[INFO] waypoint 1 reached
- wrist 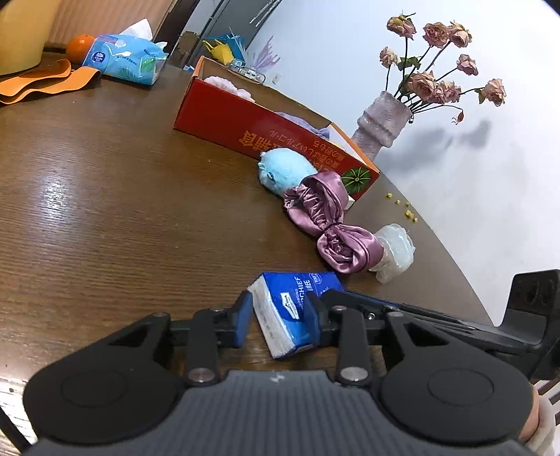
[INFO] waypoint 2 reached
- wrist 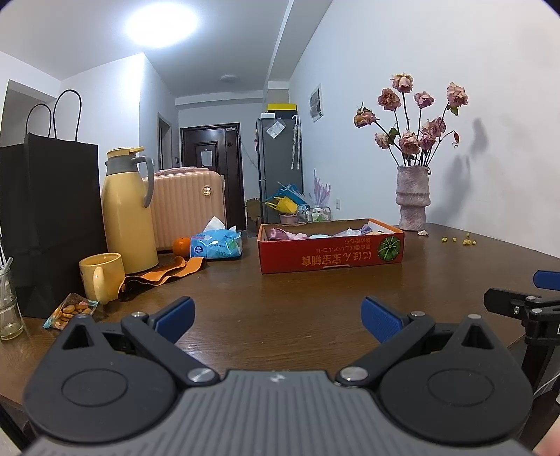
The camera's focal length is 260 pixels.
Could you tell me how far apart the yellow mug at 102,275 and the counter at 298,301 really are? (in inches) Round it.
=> 13 in.
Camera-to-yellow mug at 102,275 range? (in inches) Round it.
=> 15 in.
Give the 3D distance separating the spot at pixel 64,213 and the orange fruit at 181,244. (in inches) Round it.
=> 14 in.
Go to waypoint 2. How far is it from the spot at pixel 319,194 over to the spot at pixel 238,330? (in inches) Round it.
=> 98 in.
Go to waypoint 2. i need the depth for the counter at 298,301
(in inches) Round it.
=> 16 in.
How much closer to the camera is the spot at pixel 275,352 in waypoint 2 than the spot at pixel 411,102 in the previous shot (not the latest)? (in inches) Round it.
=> 14 in.
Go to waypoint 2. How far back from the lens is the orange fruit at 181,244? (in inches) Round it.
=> 27 in.
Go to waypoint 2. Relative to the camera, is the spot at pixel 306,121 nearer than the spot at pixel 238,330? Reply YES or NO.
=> NO.
